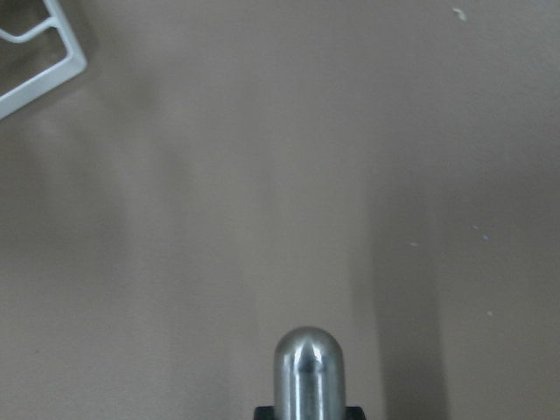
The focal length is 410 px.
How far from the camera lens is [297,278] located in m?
0.213

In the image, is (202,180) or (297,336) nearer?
(297,336)

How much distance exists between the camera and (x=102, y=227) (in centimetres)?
22.6

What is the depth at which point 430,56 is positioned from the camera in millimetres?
215

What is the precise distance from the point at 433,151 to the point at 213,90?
12.3cm

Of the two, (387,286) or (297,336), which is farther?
(387,286)

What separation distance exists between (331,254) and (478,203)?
0.258 feet

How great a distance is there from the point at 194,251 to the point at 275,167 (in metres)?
0.063

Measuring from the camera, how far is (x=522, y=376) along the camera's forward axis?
0.648ft

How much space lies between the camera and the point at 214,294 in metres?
0.217

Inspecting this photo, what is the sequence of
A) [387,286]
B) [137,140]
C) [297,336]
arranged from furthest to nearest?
[137,140] → [387,286] → [297,336]

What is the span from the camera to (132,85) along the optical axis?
0.231m

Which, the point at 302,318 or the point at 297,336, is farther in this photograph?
the point at 302,318

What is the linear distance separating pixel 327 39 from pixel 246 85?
5.1 cm

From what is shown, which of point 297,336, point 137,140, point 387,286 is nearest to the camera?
point 297,336

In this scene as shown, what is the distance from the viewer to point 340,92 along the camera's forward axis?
219 mm

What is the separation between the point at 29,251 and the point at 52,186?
39mm

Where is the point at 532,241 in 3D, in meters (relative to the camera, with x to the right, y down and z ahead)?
(0.126, 0.014, 0.203)

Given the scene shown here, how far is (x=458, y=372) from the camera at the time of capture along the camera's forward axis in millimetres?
201

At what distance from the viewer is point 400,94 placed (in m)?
0.215

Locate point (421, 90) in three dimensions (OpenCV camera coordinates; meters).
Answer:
(0.074, -0.064, 0.214)

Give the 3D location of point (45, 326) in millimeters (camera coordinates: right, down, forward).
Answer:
(-130, 63, 225)
